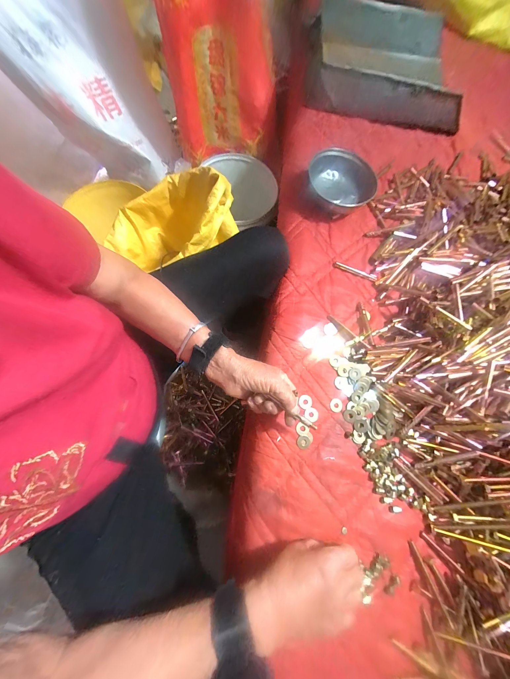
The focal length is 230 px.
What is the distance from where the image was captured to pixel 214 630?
225 mm

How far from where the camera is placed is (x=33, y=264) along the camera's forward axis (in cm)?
20.0

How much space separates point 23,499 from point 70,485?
0.04 meters

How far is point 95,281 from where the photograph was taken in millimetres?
282

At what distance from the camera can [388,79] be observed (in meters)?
0.51

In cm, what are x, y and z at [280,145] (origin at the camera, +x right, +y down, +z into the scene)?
(8.2, -61.7, 73.7)

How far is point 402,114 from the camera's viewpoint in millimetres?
599

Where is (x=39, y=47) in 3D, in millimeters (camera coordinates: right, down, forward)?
(-547, -740, 586)

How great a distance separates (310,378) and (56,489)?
1.133 ft

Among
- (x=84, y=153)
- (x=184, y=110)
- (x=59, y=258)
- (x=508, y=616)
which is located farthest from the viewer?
(x=84, y=153)

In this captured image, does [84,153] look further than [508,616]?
Yes

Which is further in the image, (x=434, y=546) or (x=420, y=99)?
(x=420, y=99)

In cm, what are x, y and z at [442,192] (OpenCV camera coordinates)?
(42.6, -33.6, 52.7)

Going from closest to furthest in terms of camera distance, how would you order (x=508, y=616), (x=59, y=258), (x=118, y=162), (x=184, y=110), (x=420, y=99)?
(x=59, y=258)
(x=508, y=616)
(x=420, y=99)
(x=184, y=110)
(x=118, y=162)

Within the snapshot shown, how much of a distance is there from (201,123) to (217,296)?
621 millimetres

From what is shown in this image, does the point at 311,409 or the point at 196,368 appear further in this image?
the point at 311,409

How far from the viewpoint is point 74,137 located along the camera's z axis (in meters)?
0.76

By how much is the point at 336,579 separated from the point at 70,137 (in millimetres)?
1273

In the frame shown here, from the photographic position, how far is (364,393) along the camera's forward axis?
398mm

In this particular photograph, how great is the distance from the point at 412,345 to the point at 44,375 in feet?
1.67

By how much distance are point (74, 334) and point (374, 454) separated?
1.447 ft

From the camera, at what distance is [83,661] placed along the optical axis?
0.20 metres

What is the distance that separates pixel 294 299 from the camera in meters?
0.43
